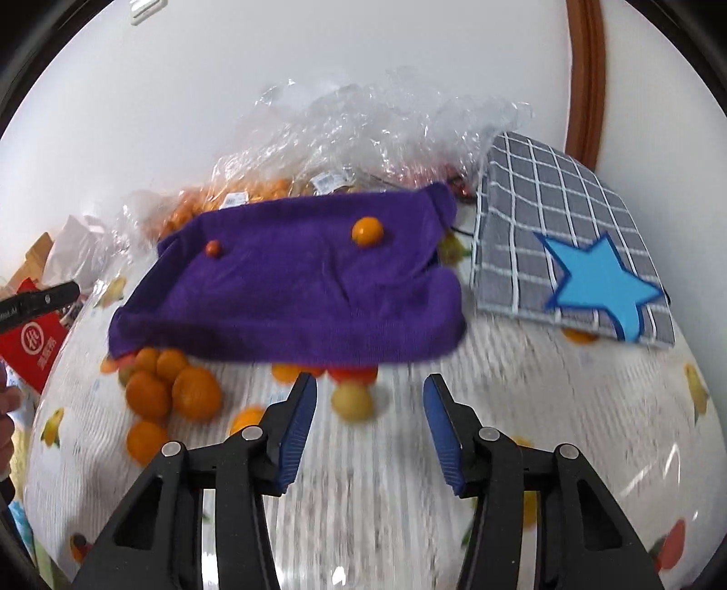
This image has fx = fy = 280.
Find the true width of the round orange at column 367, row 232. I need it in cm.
About 3.4 cm
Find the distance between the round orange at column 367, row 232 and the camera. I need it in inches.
About 10.9 in
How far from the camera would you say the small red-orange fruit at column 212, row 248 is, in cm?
About 30.1 cm
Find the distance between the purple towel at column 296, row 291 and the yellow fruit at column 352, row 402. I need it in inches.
About 5.2 in
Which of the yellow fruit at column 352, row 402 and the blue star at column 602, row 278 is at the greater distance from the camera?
The blue star
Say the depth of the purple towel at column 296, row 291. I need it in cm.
About 25.4 cm
